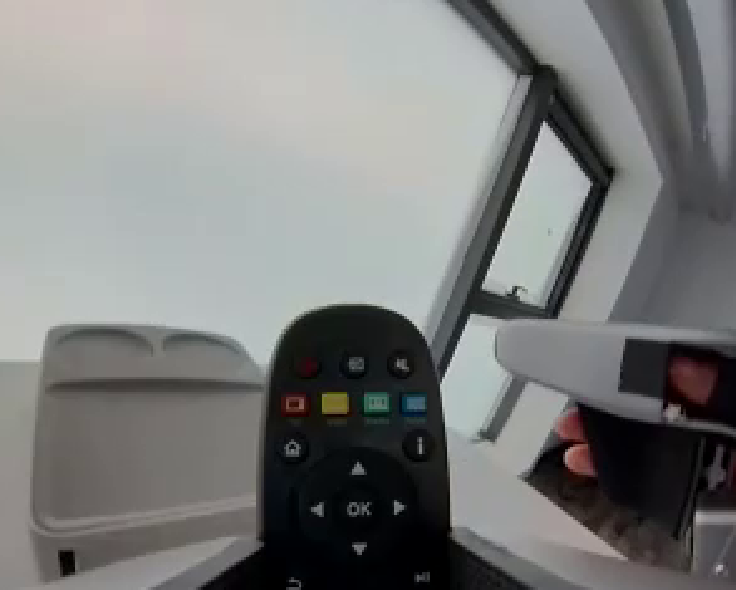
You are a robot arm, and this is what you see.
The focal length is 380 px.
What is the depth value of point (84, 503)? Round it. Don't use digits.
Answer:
fifteen centimetres
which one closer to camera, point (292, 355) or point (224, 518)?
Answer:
point (292, 355)
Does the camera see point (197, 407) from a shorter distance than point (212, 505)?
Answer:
nope
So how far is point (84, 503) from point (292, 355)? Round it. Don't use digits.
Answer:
seventeen centimetres
